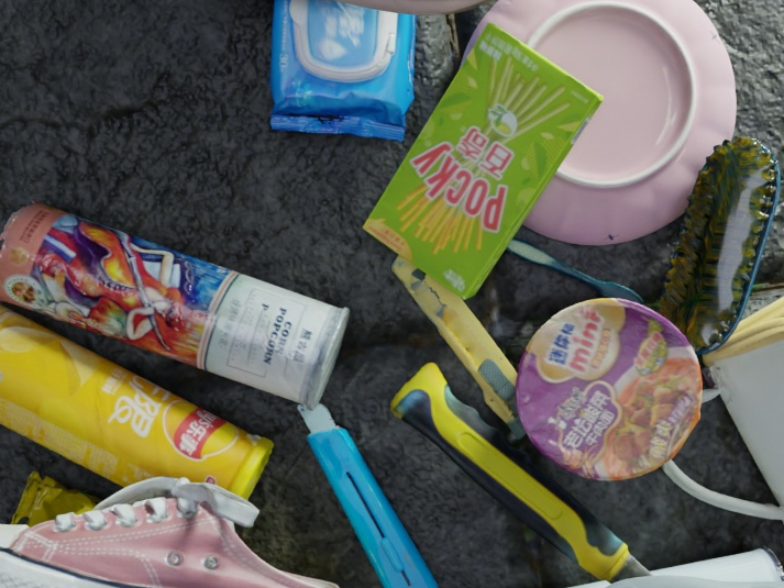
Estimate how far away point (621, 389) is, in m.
0.599
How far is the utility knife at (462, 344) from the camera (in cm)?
69.1
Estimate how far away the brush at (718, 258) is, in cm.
66.3
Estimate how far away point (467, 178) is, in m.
0.635
